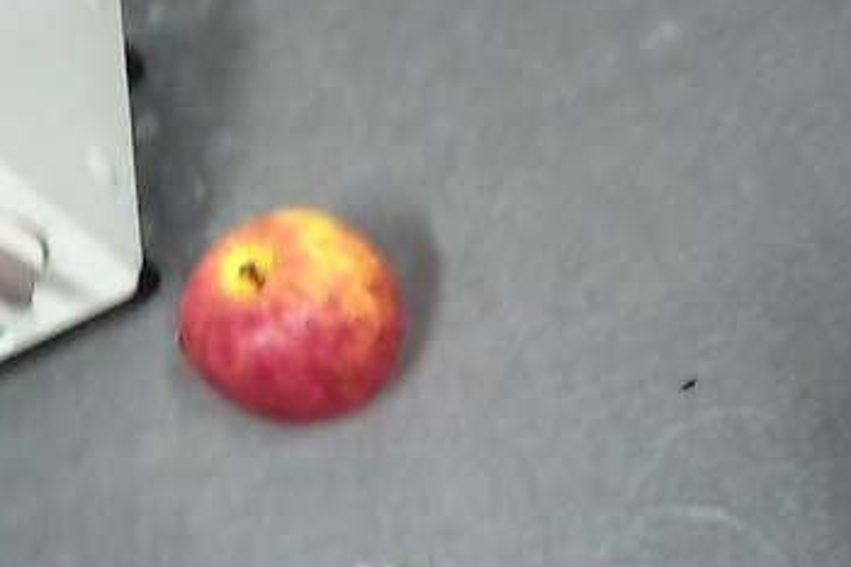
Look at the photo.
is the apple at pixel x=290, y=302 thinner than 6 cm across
Nope.
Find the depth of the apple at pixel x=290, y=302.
14.3 in.
